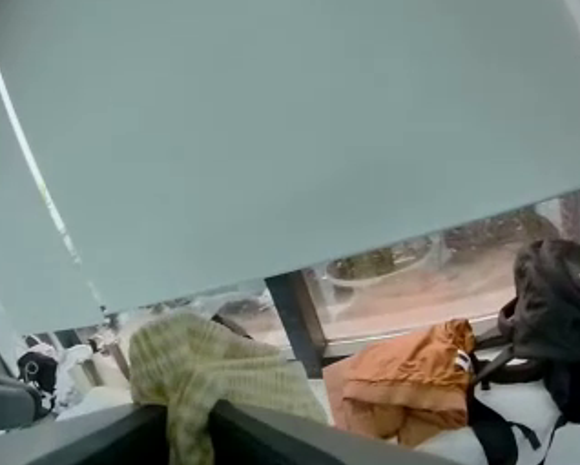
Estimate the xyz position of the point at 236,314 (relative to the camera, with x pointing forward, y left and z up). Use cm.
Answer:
(102.1, 19.6, -31.3)

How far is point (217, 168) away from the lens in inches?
27.69

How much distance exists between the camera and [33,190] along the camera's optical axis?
0.93m

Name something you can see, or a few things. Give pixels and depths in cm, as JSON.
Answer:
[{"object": "cloth", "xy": [196, 369], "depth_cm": 9.0}]

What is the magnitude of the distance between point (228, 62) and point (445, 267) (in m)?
0.86

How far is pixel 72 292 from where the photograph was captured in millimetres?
1063

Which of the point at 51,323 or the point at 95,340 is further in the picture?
the point at 51,323

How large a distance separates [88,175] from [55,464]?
105.4cm

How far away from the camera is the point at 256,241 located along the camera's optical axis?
0.73 metres

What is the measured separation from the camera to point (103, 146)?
766 millimetres

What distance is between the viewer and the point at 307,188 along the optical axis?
0.67 m

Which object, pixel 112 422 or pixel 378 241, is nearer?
pixel 112 422

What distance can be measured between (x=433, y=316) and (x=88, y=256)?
131.1 cm

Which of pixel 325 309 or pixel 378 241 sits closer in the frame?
pixel 378 241

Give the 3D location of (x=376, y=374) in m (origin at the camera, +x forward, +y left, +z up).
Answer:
(0.662, -0.232, -0.341)

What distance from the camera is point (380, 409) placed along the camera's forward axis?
601 millimetres

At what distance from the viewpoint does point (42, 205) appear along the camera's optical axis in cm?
93.8

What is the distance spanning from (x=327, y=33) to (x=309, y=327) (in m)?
0.75
